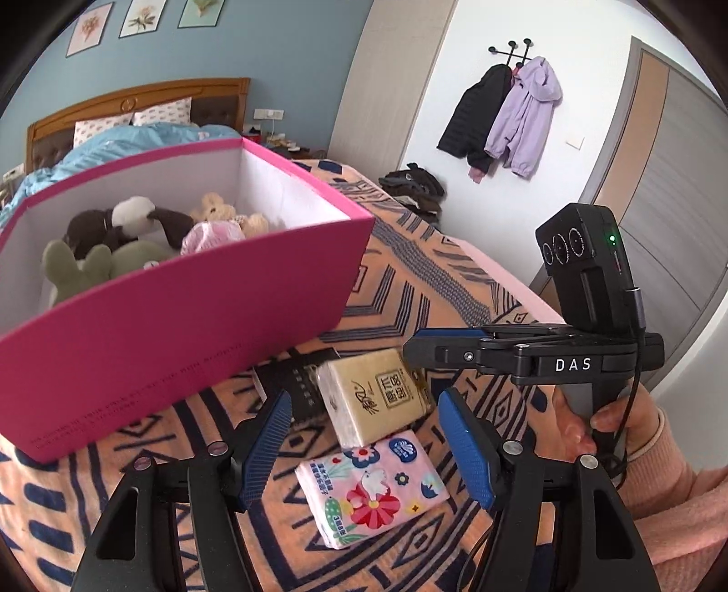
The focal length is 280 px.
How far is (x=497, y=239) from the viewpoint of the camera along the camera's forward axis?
4.522 ft

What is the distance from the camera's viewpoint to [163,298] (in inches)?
4.04

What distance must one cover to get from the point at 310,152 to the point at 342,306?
2.388 meters

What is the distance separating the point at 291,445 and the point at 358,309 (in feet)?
0.480

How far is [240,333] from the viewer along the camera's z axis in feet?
0.522

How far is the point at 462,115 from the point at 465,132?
131mm

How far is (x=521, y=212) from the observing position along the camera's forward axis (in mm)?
1216

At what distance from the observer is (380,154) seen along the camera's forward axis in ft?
5.797

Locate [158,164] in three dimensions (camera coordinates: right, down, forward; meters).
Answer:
(-0.226, -0.171, 0.207)

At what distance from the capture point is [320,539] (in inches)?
4.81

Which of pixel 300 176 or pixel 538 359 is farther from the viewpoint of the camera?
pixel 300 176

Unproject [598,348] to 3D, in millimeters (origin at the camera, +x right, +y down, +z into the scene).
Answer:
(117, 13, 104)

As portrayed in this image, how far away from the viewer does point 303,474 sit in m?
0.131

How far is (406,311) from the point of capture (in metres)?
0.287

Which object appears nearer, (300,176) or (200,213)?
(300,176)

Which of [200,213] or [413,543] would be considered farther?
[200,213]

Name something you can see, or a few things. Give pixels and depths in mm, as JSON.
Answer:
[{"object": "open pink cardboard box", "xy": [182, 328], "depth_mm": 122}, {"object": "pink floral soft tissue pack", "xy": [374, 491], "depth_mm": 130}]

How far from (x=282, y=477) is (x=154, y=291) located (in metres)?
0.125
